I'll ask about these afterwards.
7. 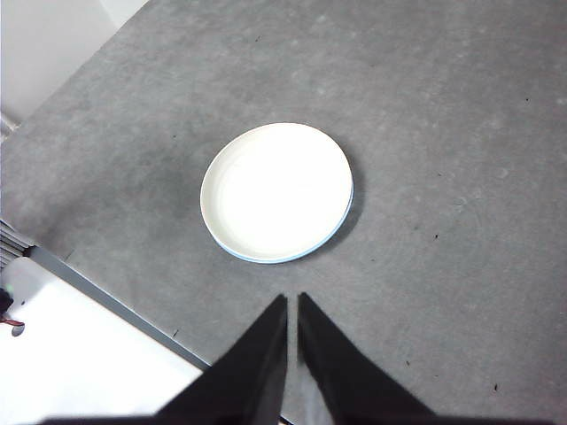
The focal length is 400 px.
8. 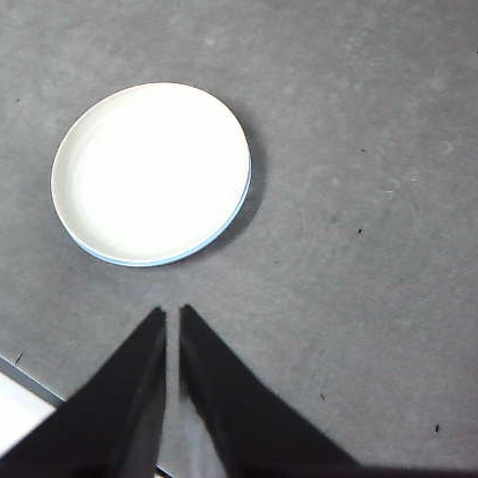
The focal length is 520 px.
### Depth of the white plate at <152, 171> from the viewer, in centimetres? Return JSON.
{"answer_cm": 53.8}

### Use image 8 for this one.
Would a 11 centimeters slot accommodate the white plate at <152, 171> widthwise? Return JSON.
{"answer": false}

